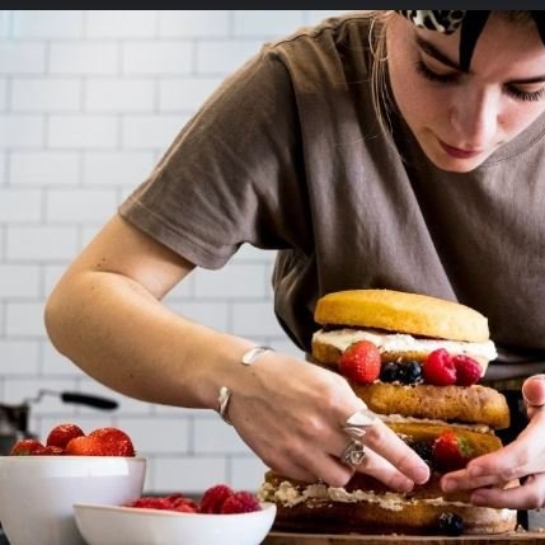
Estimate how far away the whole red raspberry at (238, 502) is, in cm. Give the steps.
Edges: (220, 508), (261, 504)
Real size ≈ 3.6 cm
Apparent size = √((261 − 220)² + (508 − 504)²) = 41 px
Focal length ≈ 1080 px
Distance = focal length × real size / apparent size = 1080 × 3.6 / 41 = 94.8 cm
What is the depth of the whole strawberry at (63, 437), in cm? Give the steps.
Edges: (47, 446), (76, 425)
Real size ≈ 3.7 cm
Apparent size = √((76 − 47)² + (446 − 425)²) = 36 px
Distance = focal length × real size / apparent size = 1080 × 3.7 / 36 = 111.0 cm
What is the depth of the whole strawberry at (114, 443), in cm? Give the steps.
Edges: (89, 437), (131, 439)
Real size ≈ 4.1 cm
Apparent size = √((131 − 89)² + (439 − 437)²) = 42 px
Distance = focal length × real size / apparent size = 1080 × 4.1 / 42 = 105.4 cm
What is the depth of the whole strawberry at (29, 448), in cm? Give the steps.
Edges: (11, 448), (44, 448)
Real size ≈ 3.2 cm
Apparent size = 44 − 11 = 33 px
Distance = focal length × real size / apparent size = 1080 × 3.2 / 33 = 104.7 cm
